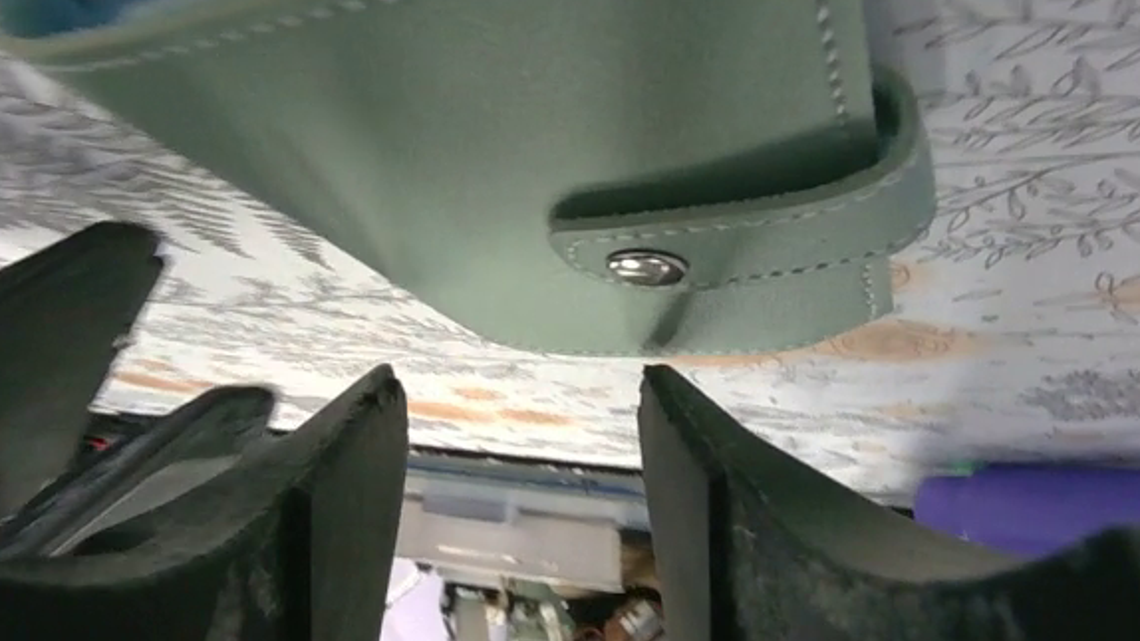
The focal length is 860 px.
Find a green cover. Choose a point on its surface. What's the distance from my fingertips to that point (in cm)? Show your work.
Where the fingertips would meet: at (521, 375), depth ≈ 14.9 cm
Green cover: at (539, 86), depth ≈ 7.5 cm
Forward = object depth − fingertip depth = 7.5 − 14.9 = -7.4 cm
Right of the fingertips ≈ 0.2 cm
Down from the fingertips ≈ -3.4 cm
Distance = √(forward² + right² + down²) = √((-7.4)² + 0.2² + (-3.4)²) = 8.1 cm
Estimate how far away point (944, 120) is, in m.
0.096
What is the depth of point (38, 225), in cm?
18.8
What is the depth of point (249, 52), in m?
0.073
